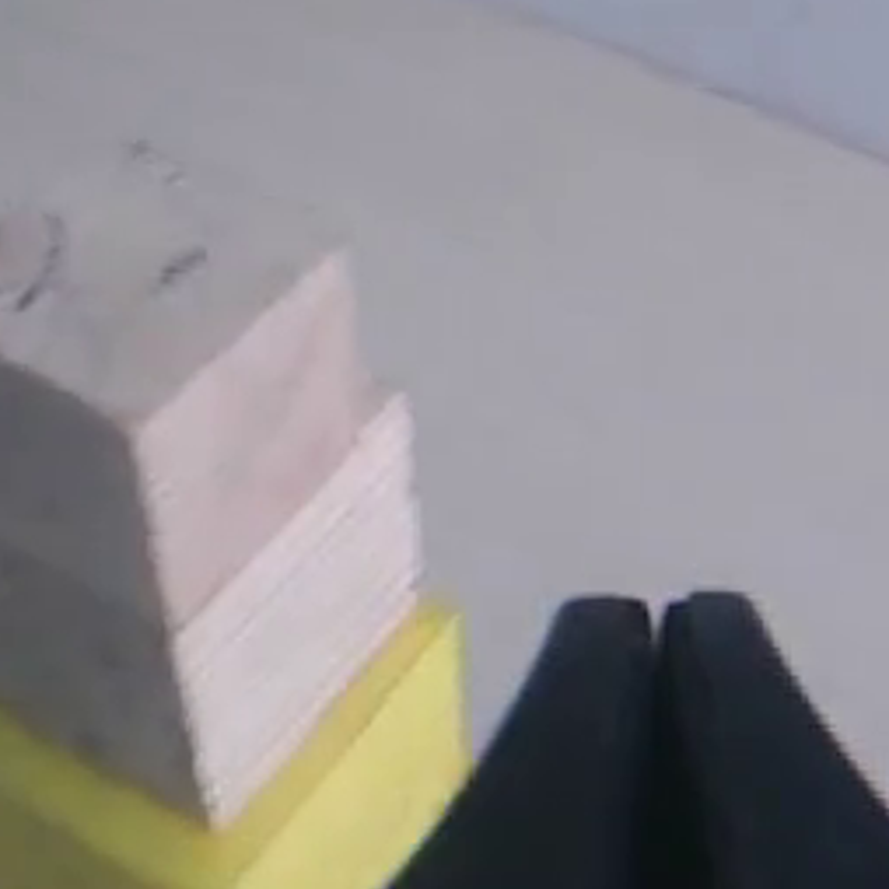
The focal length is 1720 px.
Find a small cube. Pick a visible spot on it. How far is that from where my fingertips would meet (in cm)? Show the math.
Where the fingertips would meet: pixel (656, 731), depth ≈ 12.0 cm
Small cube: pixel (138, 372), depth ≈ 20.6 cm
Forward = object depth - fingertip depth = 20.6 - 12.0 = 8.6 cm
Right of the fingertips ≈ -6.1 cm
Down from the fingertips ≈ -1.9 cm
Straight-line distance = sqrt(forward^2 + right^2 + down^2) = sqrt(8.6^2 + (-6.1)^2 + (-1.9)^2) = 10.7 cm
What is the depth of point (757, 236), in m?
0.578
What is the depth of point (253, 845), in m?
0.257
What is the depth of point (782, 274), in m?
0.564
